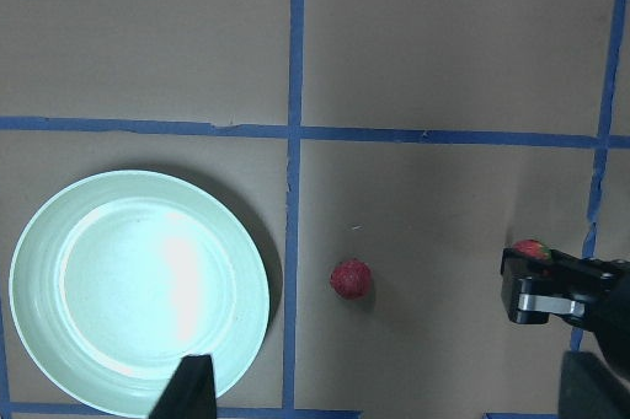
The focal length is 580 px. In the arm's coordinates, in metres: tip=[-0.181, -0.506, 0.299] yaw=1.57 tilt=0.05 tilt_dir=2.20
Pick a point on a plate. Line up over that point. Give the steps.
Plate: pixel (135, 274)
Where the gripper would land: (353, 212)
Error right in the image ~ -0.173 m
Error up in the image ~ -0.045 m
Image right, in the arm's axes = (cos(yaw), sin(yaw)) = (cos(1.57), sin(1.57)) = (0.001, 1.000)
Image up, in the arm's axes = (-sin(yaw), cos(yaw)) = (-1.000, 0.001)
Move = error right * image right + error up * image up = -0.173 * (0.001, 1.000) + (-0.045) * (-1.000, 0.001) = (0.045, -0.173) m
Goal = tip + move = (-0.181, -0.506) + (0.045, -0.173) = (-0.136, -0.679) m
Length of the move = sqrt(0.045**2 + (-0.173)**2) = 0.179 m
Lined up before moving (within 0.02 m)? 0.179 >= 0.02, so no
